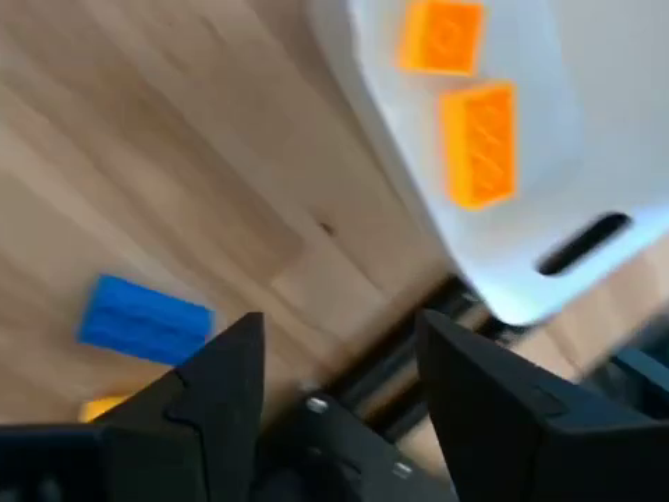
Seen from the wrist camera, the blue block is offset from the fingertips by 9.5cm to the left.
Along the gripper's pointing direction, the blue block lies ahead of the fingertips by 11.9cm.
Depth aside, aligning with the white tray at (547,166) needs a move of 14.8cm to the right and 0.4cm up.
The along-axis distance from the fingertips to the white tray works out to 19.7cm.
